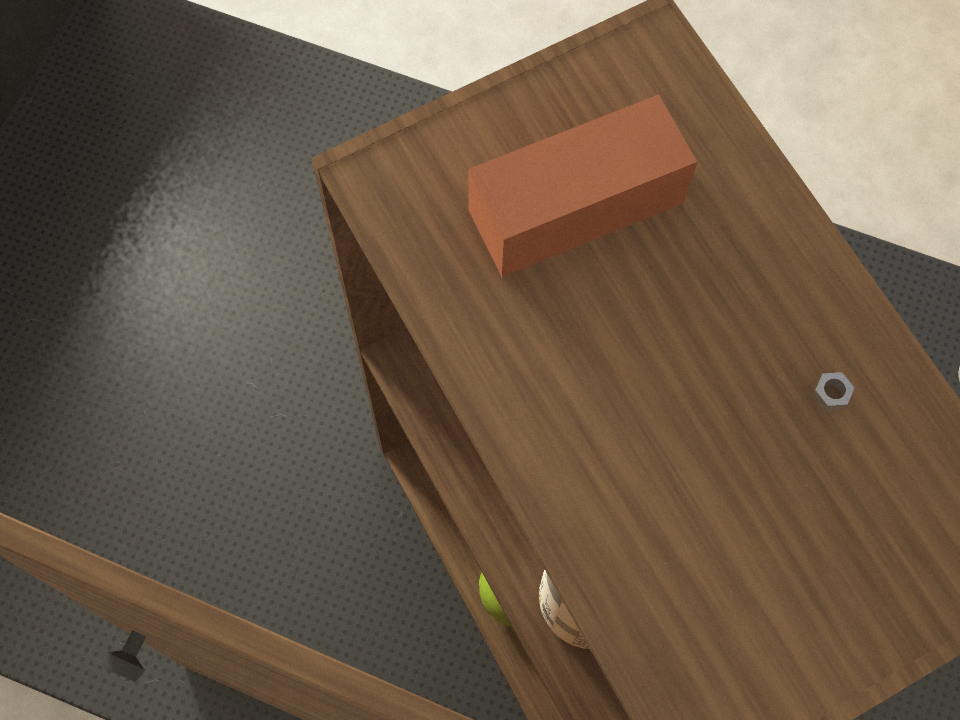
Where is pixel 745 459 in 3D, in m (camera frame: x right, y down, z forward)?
(0.124, 0.046, 0.596)

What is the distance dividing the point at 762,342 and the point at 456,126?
7.48 inches

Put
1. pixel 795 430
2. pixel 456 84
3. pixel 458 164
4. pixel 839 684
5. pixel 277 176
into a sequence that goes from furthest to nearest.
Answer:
1. pixel 456 84
2. pixel 277 176
3. pixel 458 164
4. pixel 795 430
5. pixel 839 684

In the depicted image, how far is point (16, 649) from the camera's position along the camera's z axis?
42.20 inches

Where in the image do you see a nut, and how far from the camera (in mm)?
(836,382), 604 mm

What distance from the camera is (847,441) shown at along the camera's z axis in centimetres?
59.9

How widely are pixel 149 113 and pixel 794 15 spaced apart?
4.079ft

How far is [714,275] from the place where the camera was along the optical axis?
0.629 m

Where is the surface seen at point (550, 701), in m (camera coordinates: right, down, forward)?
(0.058, 0.281, 1.052)

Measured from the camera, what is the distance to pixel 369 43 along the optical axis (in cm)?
208.4

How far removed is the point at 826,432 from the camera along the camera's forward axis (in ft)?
1.970

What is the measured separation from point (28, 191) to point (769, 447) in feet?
2.849

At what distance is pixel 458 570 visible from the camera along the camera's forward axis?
109.0cm

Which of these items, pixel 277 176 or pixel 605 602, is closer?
pixel 605 602

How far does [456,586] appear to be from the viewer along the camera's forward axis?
42.71 inches

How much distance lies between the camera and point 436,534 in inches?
43.33

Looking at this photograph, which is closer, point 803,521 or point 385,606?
point 803,521

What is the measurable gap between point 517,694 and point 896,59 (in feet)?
4.701
